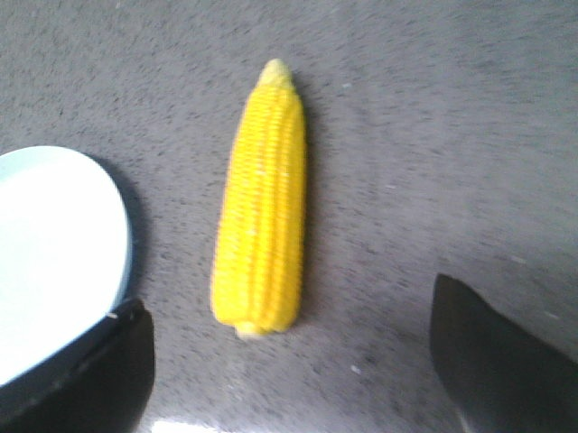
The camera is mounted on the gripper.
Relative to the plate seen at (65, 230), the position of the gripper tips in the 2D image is lower.
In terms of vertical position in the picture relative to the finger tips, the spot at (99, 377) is further down.
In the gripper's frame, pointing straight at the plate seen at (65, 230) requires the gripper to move down.
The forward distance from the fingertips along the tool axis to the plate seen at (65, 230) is 8.1in.
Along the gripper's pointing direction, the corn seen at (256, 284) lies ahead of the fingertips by 4.2in.
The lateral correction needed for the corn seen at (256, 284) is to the left.
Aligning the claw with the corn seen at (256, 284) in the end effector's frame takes 0.8in left and 2.0in down.
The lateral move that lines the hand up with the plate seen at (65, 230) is 6.6in left.
